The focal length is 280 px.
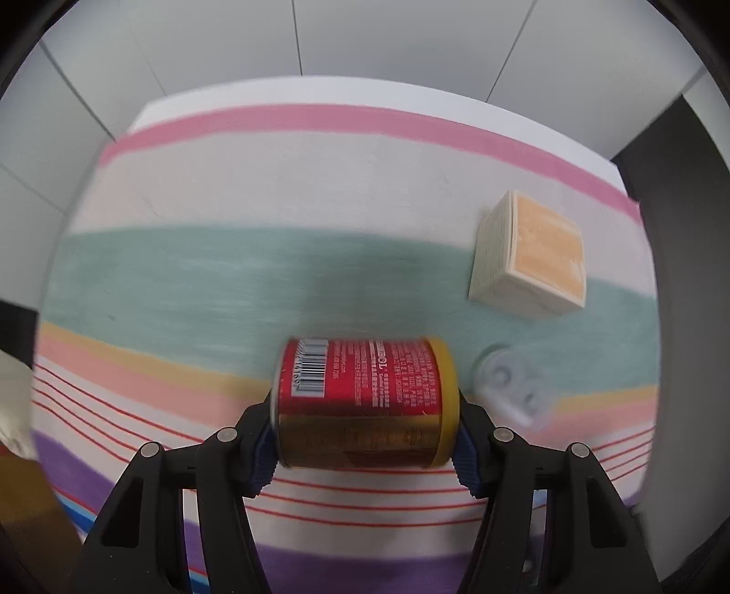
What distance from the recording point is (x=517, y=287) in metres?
0.11

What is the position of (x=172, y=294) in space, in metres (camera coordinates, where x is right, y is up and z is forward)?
(-0.108, 0.008, 0.133)

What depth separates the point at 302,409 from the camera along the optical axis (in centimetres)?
8.6

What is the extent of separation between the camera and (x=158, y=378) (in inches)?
4.88

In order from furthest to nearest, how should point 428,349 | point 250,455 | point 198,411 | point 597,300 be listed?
point 597,300
point 198,411
point 428,349
point 250,455

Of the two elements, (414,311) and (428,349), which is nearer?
(428,349)

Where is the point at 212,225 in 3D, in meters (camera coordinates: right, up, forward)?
(-0.088, 0.049, 0.142)

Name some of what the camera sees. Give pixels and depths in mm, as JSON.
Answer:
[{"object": "yellow lid", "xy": [449, 404], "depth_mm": 88}]

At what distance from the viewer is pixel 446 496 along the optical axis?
0.12m

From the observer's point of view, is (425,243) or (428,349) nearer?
(428,349)

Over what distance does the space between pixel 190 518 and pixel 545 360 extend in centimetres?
23.3

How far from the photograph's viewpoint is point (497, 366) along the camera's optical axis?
5.32 inches

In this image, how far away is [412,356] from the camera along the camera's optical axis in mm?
100

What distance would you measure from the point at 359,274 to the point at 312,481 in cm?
10.8

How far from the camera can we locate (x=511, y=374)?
0.14 metres

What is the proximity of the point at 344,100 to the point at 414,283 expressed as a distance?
5.83 inches

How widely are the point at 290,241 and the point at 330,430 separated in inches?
3.87

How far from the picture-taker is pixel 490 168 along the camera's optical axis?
0.16 metres
